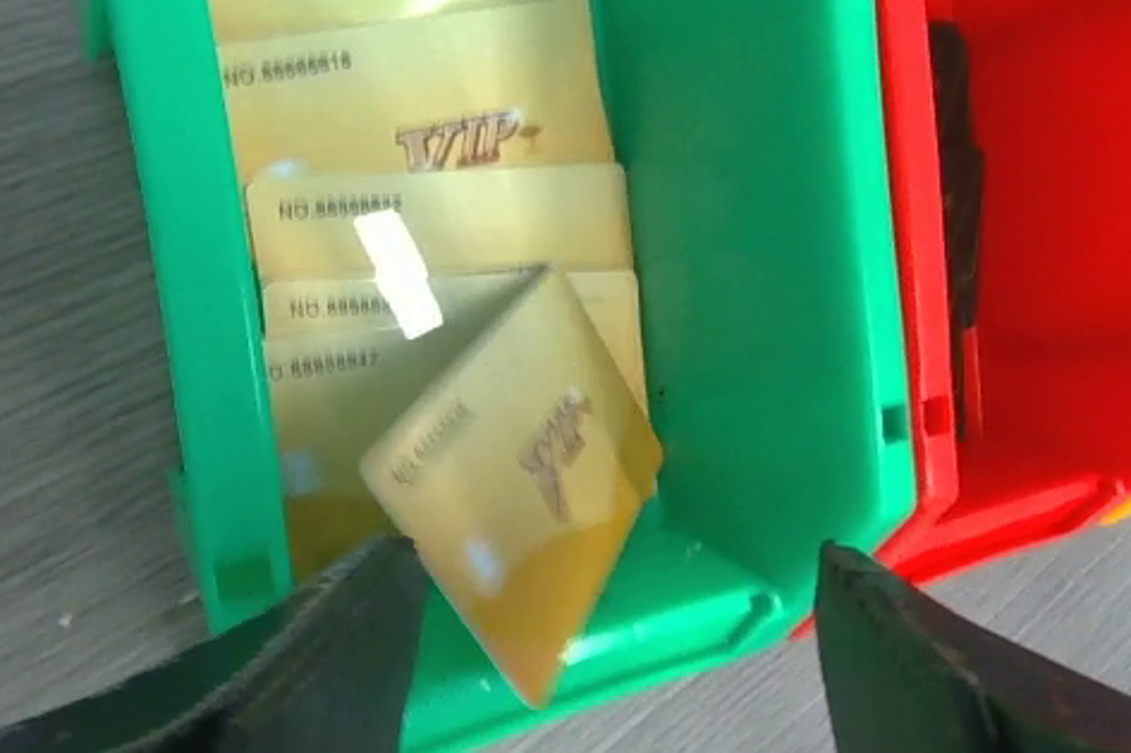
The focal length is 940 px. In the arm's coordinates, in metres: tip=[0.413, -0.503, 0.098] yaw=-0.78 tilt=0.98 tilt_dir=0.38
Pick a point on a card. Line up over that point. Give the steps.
Card: at (467, 89)
Where the gripper would land: (529, 542)
Error right in the image ≈ -0.001 m
Error up in the image ≈ 0.095 m
Image right, in the arm's axes = (cos(yaw), sin(yaw)) = (cos(-0.78), sin(-0.78)) = (0.711, -0.703)
Image up, in the arm's axes = (-sin(yaw), cos(yaw)) = (0.703, 0.711)
Move = error right × image right + error up × image up = -0.001 × (0.711, -0.703) + 0.095 × (0.703, 0.711) = (0.066, 0.068) m
Goal = tip + move = (0.413, -0.503) + (0.066, 0.068) = (0.479, -0.435) m
Length of the move = √(0.066² + 0.068²) = 0.095 m
Lined up already (within 0.02 m)? 0.095 ≥ 0.02, so no
